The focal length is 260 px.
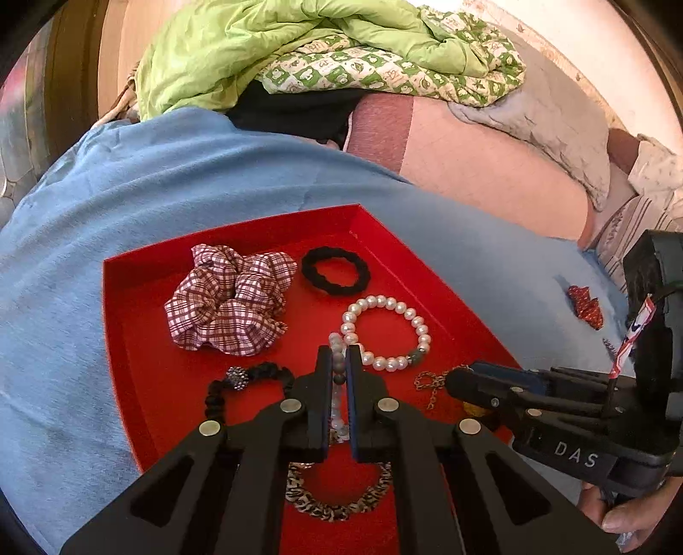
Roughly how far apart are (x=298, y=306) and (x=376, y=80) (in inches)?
17.13

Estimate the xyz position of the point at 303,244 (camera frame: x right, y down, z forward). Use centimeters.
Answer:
(-3.3, -3.7, 23.6)

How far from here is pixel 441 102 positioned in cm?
40.5

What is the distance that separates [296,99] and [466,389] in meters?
0.51

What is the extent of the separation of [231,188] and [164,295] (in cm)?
15.8

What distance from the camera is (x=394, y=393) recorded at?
0.531 feet

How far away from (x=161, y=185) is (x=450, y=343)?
339 millimetres

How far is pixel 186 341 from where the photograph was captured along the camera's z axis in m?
0.13

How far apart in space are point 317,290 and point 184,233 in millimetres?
132

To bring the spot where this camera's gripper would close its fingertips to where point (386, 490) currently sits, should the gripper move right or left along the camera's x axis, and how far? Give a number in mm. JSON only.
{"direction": "right", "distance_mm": 26}

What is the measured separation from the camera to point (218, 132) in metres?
0.34

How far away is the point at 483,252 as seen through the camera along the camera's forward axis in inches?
13.29

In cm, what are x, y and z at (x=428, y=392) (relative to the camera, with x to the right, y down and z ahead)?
(6.4, 7.6, 16.8)

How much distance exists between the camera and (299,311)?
18.6 cm

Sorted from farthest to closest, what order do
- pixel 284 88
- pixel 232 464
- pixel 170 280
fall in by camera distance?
pixel 284 88
pixel 170 280
pixel 232 464

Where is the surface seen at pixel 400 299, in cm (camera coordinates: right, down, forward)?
(5.3, 1.2, 22.6)

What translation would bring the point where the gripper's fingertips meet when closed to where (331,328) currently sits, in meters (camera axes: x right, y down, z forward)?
(-0.005, -0.004, 0.054)

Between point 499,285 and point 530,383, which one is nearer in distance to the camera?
point 530,383

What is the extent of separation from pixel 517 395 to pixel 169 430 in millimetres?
180

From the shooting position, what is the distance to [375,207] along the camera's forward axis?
33.6 cm

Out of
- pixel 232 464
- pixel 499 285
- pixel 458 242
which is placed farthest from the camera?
pixel 458 242

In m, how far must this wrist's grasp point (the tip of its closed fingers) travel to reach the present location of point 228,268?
0.09

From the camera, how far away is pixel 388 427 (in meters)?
0.07

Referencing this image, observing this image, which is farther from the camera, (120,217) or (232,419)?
(120,217)

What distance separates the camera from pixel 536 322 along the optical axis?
262 mm

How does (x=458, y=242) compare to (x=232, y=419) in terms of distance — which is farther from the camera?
(x=458, y=242)

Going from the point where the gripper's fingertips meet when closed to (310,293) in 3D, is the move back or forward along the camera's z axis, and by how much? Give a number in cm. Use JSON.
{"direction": "forward", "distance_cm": 7.0}
